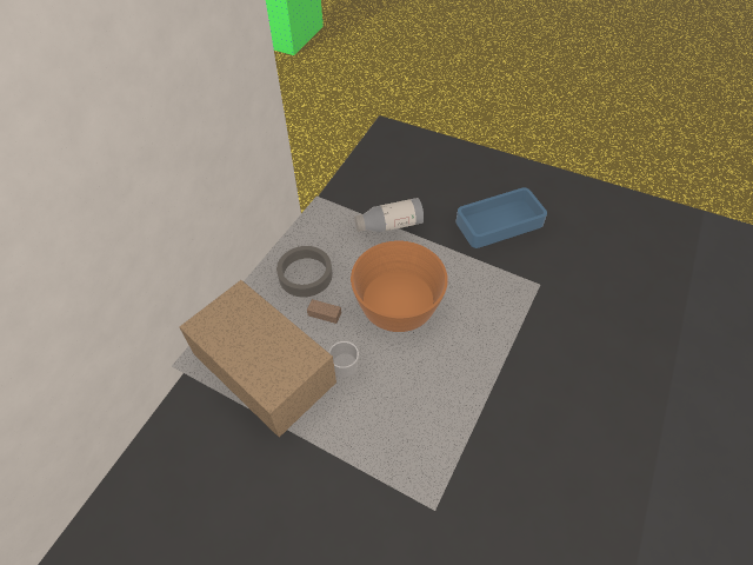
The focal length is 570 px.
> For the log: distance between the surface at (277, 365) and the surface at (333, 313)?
Roughly 15.9 centimeters
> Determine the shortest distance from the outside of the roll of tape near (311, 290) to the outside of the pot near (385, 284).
Roughly 5.2 centimeters
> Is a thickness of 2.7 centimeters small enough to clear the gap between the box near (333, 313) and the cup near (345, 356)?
Yes
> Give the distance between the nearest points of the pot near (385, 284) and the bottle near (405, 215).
Roughly 7.2 centimeters
